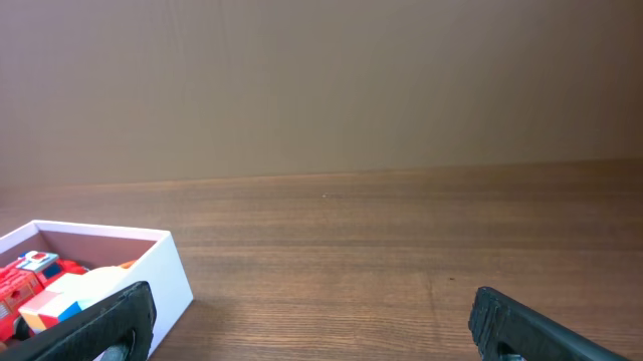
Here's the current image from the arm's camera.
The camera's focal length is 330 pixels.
Horizontally, the red toy is offset from the gripper to the left.
The forward distance from the fingertips along the approach axis to the red toy is 17.6 cm.
